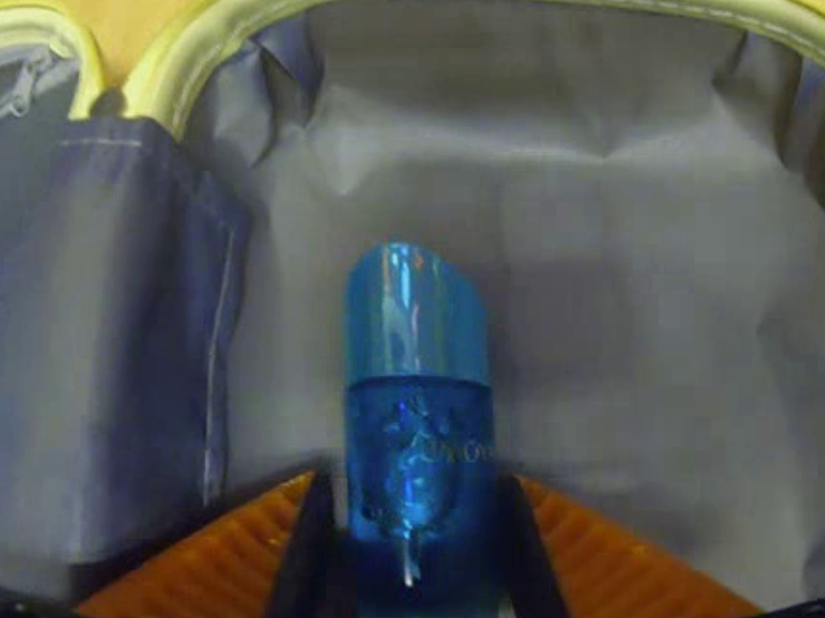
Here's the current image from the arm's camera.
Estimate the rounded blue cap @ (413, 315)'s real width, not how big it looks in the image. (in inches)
Roughly 1.4 in.
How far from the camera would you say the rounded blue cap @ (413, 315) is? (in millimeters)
The camera is 148 mm from the rounded blue cap @ (413, 315).
